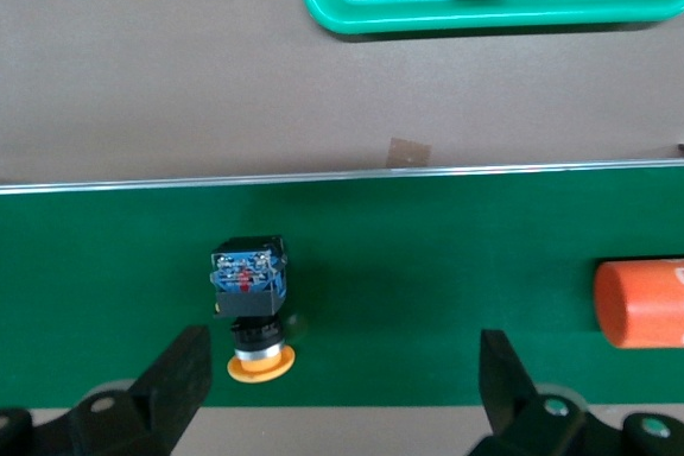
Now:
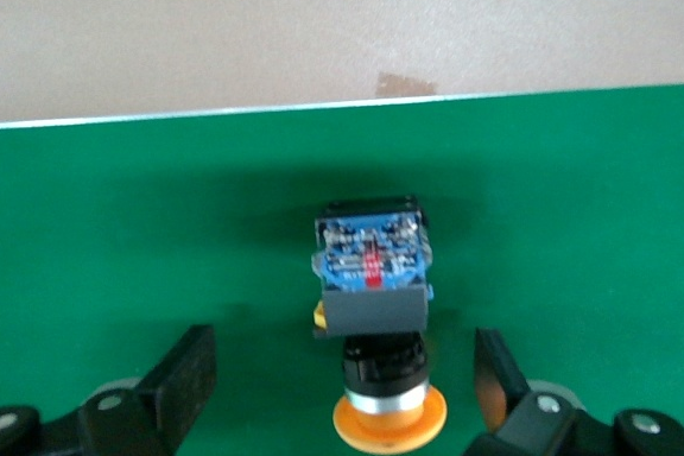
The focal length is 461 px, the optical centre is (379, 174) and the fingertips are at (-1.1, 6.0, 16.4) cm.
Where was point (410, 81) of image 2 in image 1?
[412, 143]
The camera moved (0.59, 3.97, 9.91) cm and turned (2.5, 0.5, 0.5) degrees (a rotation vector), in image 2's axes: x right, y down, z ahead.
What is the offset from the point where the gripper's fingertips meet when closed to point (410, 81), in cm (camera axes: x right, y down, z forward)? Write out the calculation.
Match in image 1: (412, 143)
Lens distortion: small
With the camera's turn undone = (412, 143) rotated by (-2.5, -0.5, -0.5) degrees = (408, 163)
Parallax in y = 163 - 81 = 82 px
Pixels from centre = 163 - 174 = -11 px
Depth = (focal length * move down - pixels from centre * move ahead) / parallax = (461 * 3.97 - (-11) * 9.91) / 82 = (1830.17 - (-109.01)) / 82 = 1939.18 / 82 = 23.6 cm
Right of the camera = (x - centre x) * depth / focal length = (410 - 379) * 23.6 / 461 = 1.6 cm
Down from the camera = (y - centre y) * depth / focal length = (81 - 174) * 23.6 / 461 = -4.8 cm
From the fingertips = (right, down, depth) - fingertips = (1.6, -4.8, 23.6) - (-1.1, 6.0, 16.4) = (2.7, -10.8, 7.2) cm
Would the fingertips close on that exact spot? no
